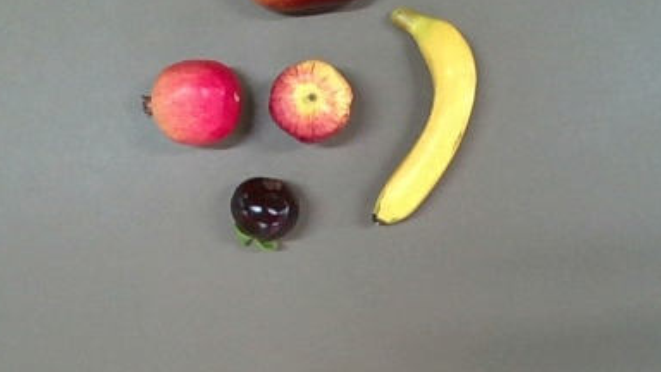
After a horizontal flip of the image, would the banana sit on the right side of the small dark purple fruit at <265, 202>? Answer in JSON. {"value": "no"}
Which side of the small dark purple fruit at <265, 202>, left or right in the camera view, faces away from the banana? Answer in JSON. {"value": "left"}
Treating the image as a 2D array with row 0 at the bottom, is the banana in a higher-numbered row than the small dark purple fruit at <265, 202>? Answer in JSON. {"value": "yes"}
